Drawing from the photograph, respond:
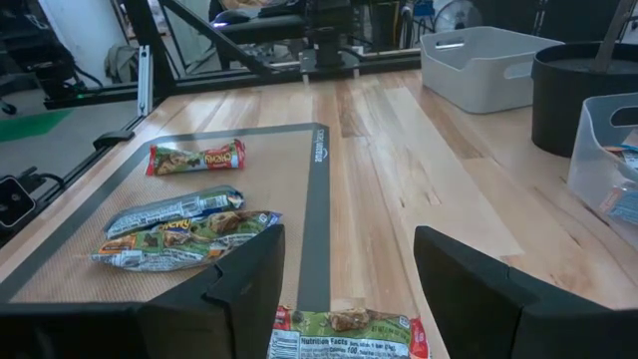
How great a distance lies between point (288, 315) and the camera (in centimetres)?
21.1

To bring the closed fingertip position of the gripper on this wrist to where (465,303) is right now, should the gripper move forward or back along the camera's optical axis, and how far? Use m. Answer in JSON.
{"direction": "back", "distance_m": 0.033}

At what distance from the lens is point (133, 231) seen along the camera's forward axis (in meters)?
0.300

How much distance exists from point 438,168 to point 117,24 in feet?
14.214

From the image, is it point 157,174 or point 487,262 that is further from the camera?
point 157,174

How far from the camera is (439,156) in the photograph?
15.58 inches

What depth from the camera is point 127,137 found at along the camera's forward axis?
1.753ft

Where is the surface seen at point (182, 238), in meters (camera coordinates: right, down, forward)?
(-0.118, 0.050, 0.280)

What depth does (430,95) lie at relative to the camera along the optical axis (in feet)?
1.865

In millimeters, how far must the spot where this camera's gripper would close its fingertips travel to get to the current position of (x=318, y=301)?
152

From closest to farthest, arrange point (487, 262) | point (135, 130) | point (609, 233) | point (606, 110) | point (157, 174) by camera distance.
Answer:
point (487, 262) < point (609, 233) < point (606, 110) < point (157, 174) < point (135, 130)

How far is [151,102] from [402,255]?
1.932ft

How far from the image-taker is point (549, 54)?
0.385m

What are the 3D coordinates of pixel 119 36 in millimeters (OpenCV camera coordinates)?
(-2230, -1614, 3581)

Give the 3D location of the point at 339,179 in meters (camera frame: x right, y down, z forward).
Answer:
(0.024, -0.001, 0.373)

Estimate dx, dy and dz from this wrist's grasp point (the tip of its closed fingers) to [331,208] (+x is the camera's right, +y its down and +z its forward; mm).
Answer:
(2, 10, 222)

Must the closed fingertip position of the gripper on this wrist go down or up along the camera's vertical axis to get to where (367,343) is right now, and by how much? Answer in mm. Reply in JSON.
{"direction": "down", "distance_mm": 79}

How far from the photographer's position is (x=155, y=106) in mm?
669

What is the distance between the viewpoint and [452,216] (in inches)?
11.97

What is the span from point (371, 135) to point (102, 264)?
0.350 meters

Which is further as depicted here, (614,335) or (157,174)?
(157,174)

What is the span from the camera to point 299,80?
718mm

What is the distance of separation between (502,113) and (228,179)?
1.330ft

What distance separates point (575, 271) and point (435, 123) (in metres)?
0.279

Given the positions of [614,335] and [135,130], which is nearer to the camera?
[614,335]

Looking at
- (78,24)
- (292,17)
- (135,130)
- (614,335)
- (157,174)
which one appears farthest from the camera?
(78,24)

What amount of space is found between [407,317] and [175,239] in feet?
0.649
